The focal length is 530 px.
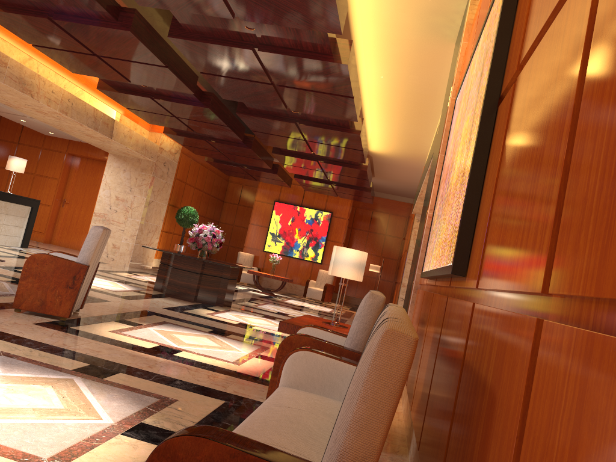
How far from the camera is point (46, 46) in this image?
7648mm

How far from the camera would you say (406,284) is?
12269mm

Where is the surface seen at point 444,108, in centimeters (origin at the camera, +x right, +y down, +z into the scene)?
(154, -114, 599)

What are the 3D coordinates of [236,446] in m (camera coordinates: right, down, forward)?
(-0.17, 0.57, 1.28)

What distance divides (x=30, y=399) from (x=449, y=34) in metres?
5.87

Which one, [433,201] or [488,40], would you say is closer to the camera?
[488,40]

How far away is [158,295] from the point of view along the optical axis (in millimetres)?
8958

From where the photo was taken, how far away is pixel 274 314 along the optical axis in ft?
32.3

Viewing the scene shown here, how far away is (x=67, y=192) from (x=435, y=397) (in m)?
15.4

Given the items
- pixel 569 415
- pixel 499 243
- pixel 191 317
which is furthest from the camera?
pixel 191 317

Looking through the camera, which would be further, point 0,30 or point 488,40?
point 0,30

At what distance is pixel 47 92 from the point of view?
918cm

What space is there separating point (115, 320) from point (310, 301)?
10.2 metres

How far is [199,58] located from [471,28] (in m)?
3.32

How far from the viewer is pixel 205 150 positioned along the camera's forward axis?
13.4 m

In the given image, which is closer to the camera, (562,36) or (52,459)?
(562,36)

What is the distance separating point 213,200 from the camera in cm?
1921

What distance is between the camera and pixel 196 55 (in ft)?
21.9

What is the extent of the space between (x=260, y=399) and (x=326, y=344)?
3.01ft

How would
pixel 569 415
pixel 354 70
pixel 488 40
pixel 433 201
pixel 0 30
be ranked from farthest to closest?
1. pixel 0 30
2. pixel 354 70
3. pixel 433 201
4. pixel 488 40
5. pixel 569 415

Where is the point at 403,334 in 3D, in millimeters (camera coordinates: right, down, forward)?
(241, 315, 1342)

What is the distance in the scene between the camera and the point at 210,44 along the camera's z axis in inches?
243

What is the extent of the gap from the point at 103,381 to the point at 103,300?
375cm
